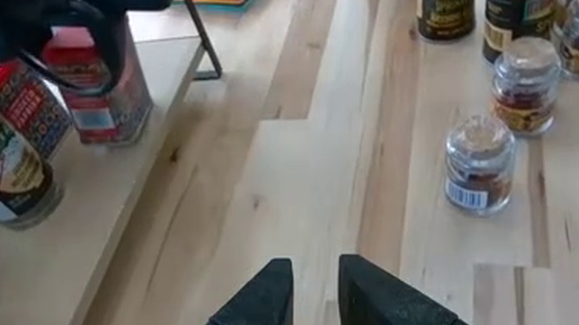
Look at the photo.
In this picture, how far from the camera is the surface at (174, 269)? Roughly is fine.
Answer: Maybe 37 centimeters.
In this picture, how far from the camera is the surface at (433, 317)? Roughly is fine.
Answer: Maybe 7 centimeters.
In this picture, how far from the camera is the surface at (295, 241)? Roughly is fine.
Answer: Maybe 36 centimeters.
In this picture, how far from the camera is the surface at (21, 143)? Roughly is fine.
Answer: Maybe 35 centimeters.
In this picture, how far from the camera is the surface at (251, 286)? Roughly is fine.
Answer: Maybe 9 centimeters.
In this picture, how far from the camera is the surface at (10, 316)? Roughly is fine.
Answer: Maybe 32 centimeters.
